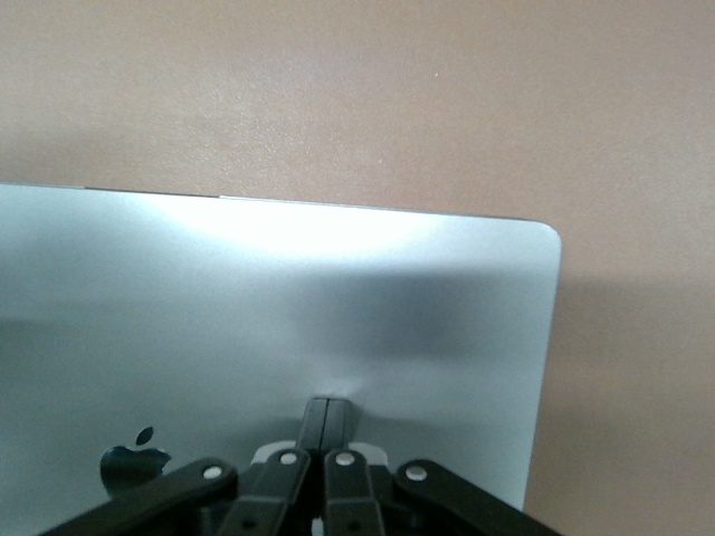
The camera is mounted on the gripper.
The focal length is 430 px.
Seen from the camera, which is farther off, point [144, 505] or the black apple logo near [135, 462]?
The black apple logo near [135, 462]
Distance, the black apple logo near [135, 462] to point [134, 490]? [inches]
3.5 in
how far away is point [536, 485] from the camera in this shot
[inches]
7.0 in
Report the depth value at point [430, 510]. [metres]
0.099 m
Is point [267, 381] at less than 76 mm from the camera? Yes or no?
No
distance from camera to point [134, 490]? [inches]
4.0 in
